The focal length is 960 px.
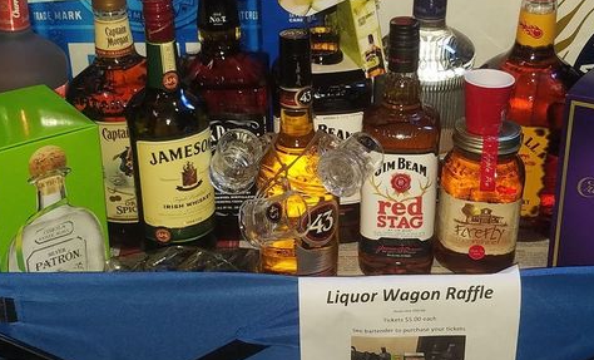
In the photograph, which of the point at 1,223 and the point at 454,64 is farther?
the point at 454,64

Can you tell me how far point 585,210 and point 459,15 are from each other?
33 centimetres

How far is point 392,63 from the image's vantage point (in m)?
1.02

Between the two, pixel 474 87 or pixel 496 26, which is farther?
pixel 496 26

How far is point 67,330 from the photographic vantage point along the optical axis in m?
0.98

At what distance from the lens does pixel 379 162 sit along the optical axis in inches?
41.4

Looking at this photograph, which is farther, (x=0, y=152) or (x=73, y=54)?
(x=73, y=54)

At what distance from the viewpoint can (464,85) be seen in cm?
114

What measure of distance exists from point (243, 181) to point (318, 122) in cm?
11

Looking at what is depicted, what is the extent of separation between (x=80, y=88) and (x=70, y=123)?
141 mm

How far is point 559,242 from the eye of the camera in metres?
1.09

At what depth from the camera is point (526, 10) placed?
111 centimetres

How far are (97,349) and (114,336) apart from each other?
3 cm

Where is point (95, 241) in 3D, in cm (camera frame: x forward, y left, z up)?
(110, 23, -7)

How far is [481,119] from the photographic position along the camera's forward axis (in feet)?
3.37

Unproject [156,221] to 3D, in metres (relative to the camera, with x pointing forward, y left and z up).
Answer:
(1.12, 0.16, -0.05)

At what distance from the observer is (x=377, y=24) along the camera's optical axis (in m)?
1.10

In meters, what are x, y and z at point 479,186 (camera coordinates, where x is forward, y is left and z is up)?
(1.06, -0.20, -0.01)

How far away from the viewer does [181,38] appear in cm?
124

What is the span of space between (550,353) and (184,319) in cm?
38

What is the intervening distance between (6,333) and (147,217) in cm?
21
